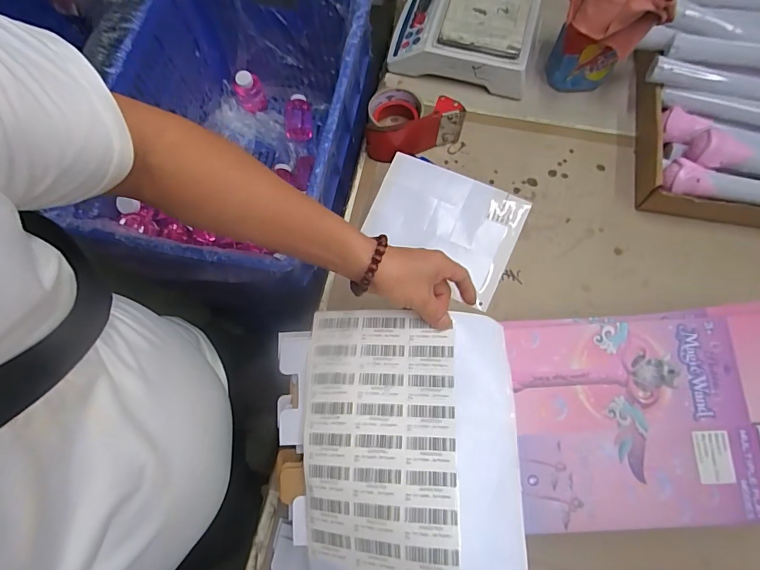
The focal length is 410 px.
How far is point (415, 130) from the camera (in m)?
0.59
